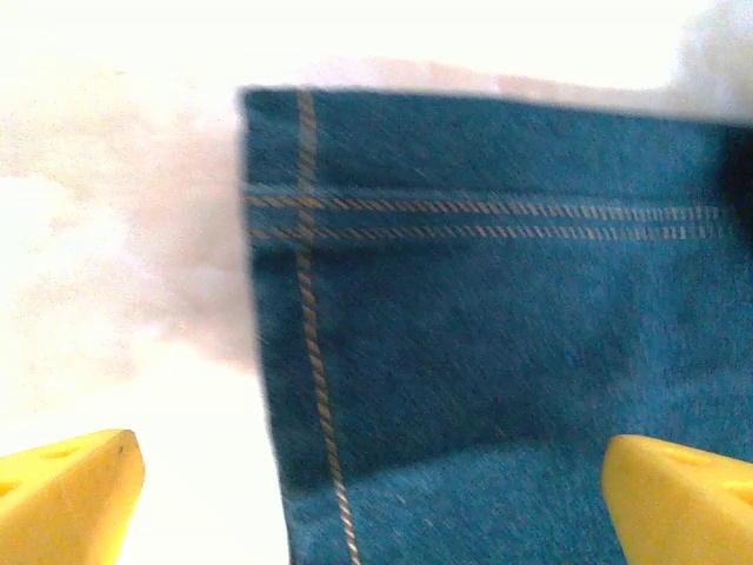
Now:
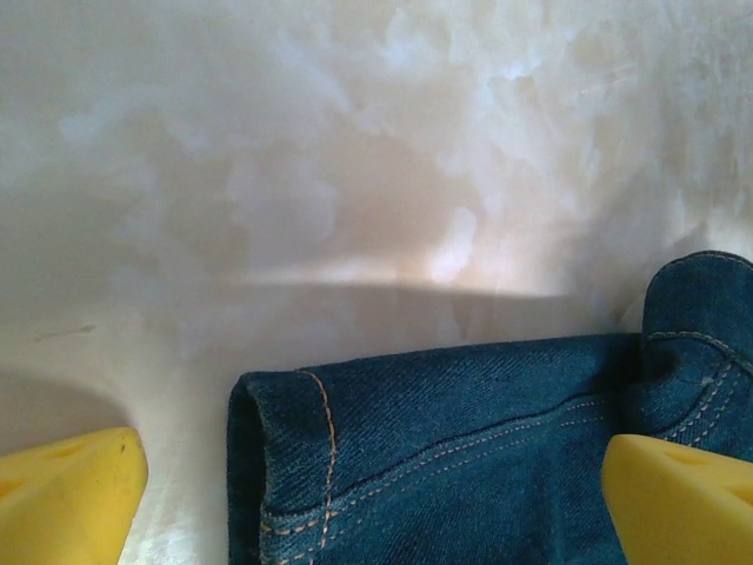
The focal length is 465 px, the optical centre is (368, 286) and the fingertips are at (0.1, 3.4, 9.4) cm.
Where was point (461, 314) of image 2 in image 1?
[510, 90]
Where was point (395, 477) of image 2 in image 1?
[397, 201]
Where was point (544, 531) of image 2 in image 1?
[630, 338]
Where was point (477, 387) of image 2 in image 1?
[503, 132]
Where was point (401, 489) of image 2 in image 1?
[411, 222]
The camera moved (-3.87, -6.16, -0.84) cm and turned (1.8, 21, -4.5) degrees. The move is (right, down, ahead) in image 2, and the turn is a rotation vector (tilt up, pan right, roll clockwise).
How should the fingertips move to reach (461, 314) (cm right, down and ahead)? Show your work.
Match in image 1: (510, 90)
Lens distortion: small
Without the rotation = (510, 90) rotated by (-1.8, -21, 4.5) degrees = (348, 120)
Parallax in y = 120 − 314 = -194 px
Pixels from centre = 120 − 286 = -166 px
Depth = (focal length × move down − pixels from centre × move ahead) / parallax = (465 × (-6.16) − (-166) × (-0.84)) / (-194) = (-2864.4 − 139.44) / (-194) = -3003.84 / (-194) = 15.5 cm
Right of the camera = (x − centre x) × depth / focal length = (461 − 368) × 15.5 / 465 = 3.1 cm
Down from the camera = (y − centre y) × depth / focal length = (314 − 286) × 15.5 / 465 = 0.9 cm
From the fingertips = (right, down, depth) − fingertips = (3.1, 0.9, 15.5) − (0.1, 3.4, 9.4) = (3.0, -2.5, 6.1) cm
Between the fingers? no
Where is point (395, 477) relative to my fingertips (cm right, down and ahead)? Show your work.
Match in image 1: (397, 201)
Lens distortion: small
Without the rotation = (397, 201) rotated by (-1.8, -21, 4.5) degrees = (229, 209)
Parallax in y = 209 − 477 = -268 px
Pixels from centre = 209 − 286 = -77 px
Depth = (focal length × move down − pixels from centre × move ahead) / parallax = (465 × (-6.16) − (-77) × (-0.84)) / (-268) = (-2864.4 − 64.68) / (-268) = -2929.08 / (-268) = 10.9 cm
Right of the camera = (x − centre x) × depth / focal length = (395 − 368) × 10.9 / 465 = 0.6 cm
Down from the camera = (y − centre y) × depth / focal length = (477 − 286) × 10.9 / 465 = 4.5 cm
From the fingertips = (right, down, depth) − fingertips = (0.6, 4.5, 10.9) − (0.1, 3.4, 9.4) = (0.5, 1.1, 1.5) cm
Between the fingers? maybe
